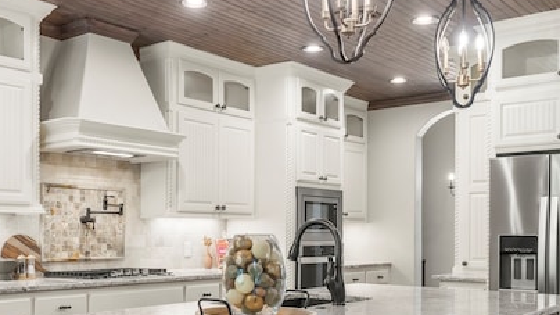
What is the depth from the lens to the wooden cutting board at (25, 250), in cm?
448.4
